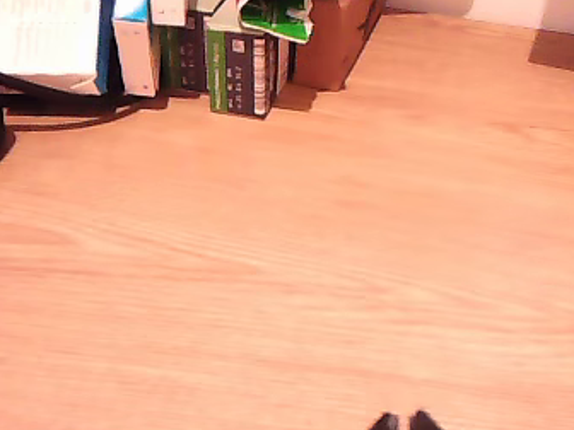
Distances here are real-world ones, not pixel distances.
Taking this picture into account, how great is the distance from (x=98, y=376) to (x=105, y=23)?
0.715 feet

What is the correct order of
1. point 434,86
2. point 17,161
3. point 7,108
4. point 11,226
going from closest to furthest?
point 11,226 < point 17,161 < point 7,108 < point 434,86

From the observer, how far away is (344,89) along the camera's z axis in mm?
474

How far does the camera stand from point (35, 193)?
370 mm

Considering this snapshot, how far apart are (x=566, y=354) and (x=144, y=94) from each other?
263 mm

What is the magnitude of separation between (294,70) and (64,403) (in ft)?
0.891

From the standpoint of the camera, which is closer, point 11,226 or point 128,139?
point 11,226

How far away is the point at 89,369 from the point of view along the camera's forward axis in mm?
281

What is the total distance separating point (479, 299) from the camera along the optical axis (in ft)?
1.041

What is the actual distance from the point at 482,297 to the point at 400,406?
7.3 cm

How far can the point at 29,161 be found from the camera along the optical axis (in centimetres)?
39.2

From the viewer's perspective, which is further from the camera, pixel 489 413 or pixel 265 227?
pixel 265 227

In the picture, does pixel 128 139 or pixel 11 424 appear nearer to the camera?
pixel 11 424

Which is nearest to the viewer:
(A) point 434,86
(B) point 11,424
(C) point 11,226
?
(B) point 11,424

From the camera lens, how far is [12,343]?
0.290m

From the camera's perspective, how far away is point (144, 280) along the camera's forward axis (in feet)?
1.056

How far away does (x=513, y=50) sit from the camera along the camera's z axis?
0.539 m

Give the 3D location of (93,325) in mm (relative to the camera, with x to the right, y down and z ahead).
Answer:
(-72, 42, 300)

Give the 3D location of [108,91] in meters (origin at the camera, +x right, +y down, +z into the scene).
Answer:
(-0.092, -0.064, 0.430)

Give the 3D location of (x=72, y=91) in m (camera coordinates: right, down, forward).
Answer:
(-0.106, -0.062, 0.413)

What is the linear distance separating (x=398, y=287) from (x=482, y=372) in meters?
0.056

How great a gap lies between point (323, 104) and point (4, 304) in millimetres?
220

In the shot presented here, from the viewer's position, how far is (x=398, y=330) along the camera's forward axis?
0.301 m
